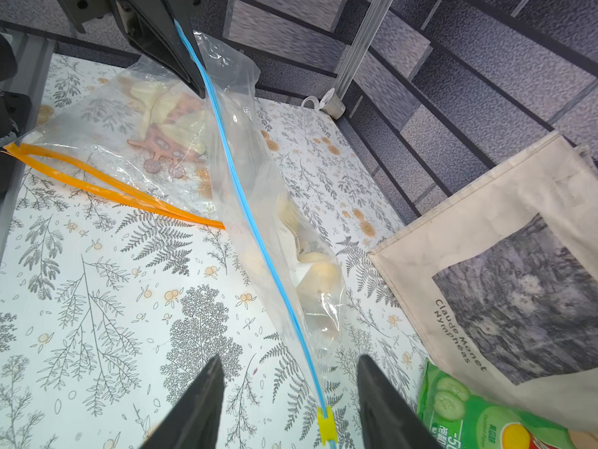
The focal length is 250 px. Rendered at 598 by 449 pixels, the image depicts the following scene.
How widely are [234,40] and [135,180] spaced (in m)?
0.454

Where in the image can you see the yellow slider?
(324, 423)

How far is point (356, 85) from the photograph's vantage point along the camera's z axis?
0.809 meters

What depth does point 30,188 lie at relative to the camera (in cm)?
31.6

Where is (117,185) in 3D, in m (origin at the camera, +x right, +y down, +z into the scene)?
(-0.270, -0.054, 0.359)

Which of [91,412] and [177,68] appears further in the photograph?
[91,412]

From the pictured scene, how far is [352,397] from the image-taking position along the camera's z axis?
0.338 metres

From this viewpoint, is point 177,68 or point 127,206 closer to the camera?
point 177,68

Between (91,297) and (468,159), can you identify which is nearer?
(91,297)

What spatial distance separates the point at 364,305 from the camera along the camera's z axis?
43.9 cm

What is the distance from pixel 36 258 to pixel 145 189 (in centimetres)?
15.4

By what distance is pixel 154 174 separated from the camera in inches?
16.21

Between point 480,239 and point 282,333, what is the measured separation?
1.021 ft

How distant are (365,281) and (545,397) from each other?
0.867 ft

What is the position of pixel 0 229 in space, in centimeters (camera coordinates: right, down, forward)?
(-34.8, 0.6, 27.5)

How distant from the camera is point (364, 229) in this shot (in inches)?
22.43

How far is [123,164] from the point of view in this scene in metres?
0.397

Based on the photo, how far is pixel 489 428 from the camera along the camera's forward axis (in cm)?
29.5
